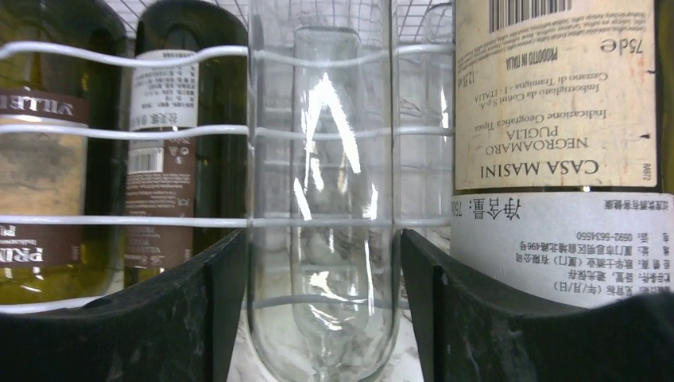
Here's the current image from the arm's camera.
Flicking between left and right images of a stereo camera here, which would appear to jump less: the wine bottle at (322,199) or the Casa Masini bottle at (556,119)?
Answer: The wine bottle.
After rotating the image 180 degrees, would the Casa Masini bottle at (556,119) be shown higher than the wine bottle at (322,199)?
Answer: No.
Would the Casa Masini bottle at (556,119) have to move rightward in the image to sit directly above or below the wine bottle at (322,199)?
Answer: No.
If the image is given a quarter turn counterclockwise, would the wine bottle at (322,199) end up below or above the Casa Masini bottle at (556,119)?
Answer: Below.
